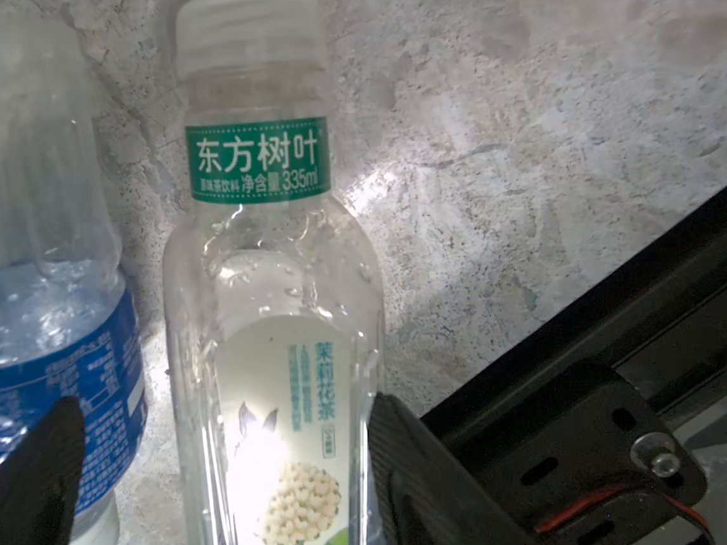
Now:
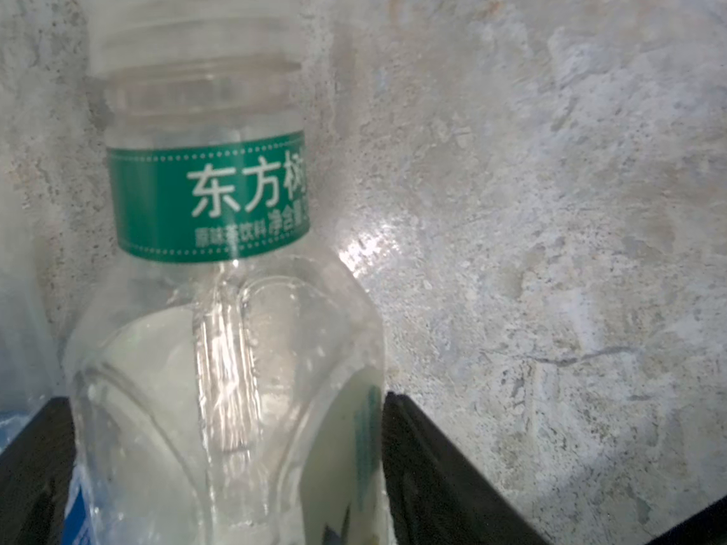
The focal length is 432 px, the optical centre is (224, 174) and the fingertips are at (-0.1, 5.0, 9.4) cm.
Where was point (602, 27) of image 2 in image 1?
out of view
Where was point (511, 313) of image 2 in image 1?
[388, 122]
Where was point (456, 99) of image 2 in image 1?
out of view
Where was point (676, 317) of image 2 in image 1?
[540, 111]
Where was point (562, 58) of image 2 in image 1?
out of view
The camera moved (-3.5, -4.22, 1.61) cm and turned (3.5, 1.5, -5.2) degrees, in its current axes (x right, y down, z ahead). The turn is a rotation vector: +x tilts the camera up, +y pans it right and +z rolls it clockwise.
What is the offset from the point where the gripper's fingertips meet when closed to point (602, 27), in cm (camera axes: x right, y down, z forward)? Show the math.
Same point in image 1: out of view, so can't triangulate
Depth ≈ 11.6 cm
Right of the camera ≈ 10.2 cm
Down from the camera ≈ -3.7 cm
Offset = (right, down, depth) − fingertips = (10.2, -3.7, 11.6) − (-0.1, 5.0, 9.4) = (10.3, -8.7, 2.2) cm
If I closed now, would that point be between the fingertips? no
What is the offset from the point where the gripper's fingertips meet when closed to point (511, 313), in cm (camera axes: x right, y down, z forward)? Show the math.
Same point in image 1: (388, 122)
Lens distortion: small, but non-square pixels can throw off triangulation
Depth ≈ 13.1 cm
Right of the camera ≈ 8.7 cm
Down from the camera ≈ 4.0 cm
Offset = (right, down, depth) − fingertips = (8.7, 4.0, 13.1) − (-0.1, 5.0, 9.4) = (8.8, -1.0, 3.7) cm
If I closed now, would that point be between the fingertips? no
